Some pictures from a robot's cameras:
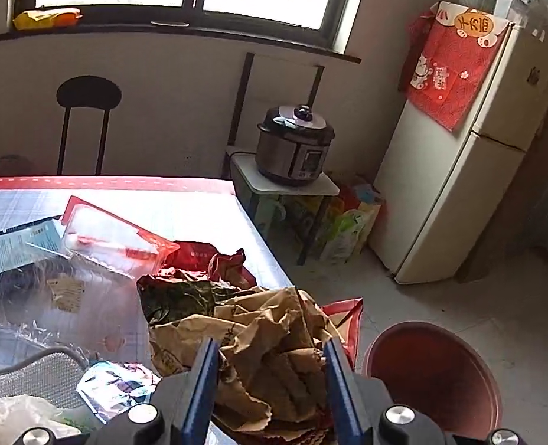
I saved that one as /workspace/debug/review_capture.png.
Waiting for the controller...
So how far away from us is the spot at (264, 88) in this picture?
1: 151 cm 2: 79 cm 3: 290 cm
1
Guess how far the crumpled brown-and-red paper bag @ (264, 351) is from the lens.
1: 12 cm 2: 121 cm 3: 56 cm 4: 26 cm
1
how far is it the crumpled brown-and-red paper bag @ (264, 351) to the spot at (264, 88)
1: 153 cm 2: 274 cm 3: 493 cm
1
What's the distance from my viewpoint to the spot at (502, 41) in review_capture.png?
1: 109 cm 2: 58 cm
1
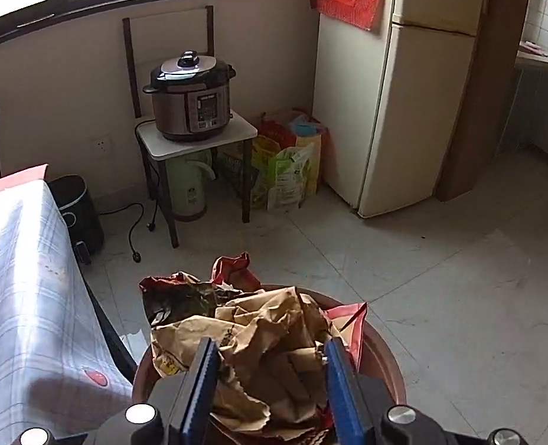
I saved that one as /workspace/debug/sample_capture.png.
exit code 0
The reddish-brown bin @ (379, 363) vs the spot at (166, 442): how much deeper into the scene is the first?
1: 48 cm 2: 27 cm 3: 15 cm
2
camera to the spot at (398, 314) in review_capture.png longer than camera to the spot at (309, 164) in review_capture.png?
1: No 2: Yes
2
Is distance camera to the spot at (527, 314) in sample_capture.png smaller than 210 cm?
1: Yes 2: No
1
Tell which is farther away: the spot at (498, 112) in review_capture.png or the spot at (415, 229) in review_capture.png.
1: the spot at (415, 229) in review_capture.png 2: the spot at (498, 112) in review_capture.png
1
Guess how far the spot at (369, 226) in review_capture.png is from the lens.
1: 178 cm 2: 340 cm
1
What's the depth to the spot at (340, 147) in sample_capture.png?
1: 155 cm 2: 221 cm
1
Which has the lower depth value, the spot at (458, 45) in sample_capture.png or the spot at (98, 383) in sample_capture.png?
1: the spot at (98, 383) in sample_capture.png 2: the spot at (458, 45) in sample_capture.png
1
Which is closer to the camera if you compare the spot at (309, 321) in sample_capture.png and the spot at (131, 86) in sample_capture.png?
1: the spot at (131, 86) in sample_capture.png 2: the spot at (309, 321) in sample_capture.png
2
